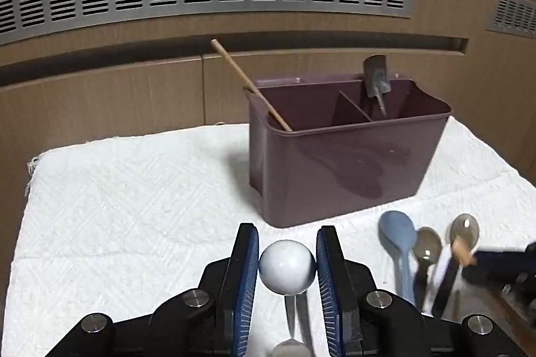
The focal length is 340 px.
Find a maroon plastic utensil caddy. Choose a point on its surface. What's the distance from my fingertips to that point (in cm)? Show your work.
Where the fingertips would meet: at (284, 233), depth ≈ 13.1 cm
Maroon plastic utensil caddy: at (346, 159), depth ≈ 27.4 cm
Forward = object depth - fingertip depth = 27.4 - 13.1 = 14.3 cm
Right of the fingertips ≈ 5.0 cm
Down from the fingertips ≈ -2.3 cm
Total distance = sqrt(forward^2 + right^2 + down^2) = sqrt(14.3^2 + 5.0^2 + (-2.3)^2) = 15.3 cm
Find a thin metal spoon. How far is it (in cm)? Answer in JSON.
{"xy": [428, 246], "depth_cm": 28.8}
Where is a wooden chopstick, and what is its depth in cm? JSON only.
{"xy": [218, 48], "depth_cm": 27.4}
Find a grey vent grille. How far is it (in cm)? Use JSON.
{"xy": [517, 16], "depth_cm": 51.6}
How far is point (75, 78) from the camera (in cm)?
32.6
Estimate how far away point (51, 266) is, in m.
0.225
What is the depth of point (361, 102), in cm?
34.3
